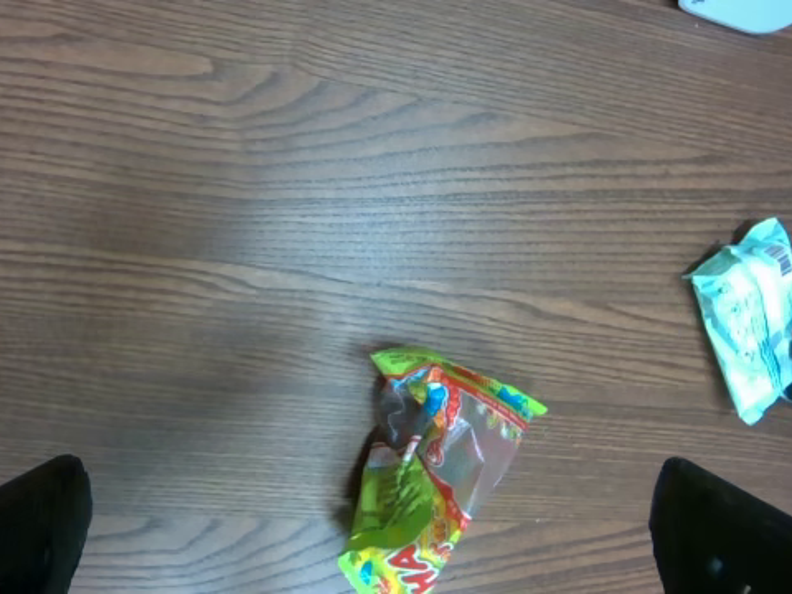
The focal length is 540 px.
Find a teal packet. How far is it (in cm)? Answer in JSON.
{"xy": [748, 279], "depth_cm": 38.4}
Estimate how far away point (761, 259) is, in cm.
38.7
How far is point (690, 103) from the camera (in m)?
0.39
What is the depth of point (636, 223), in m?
0.39
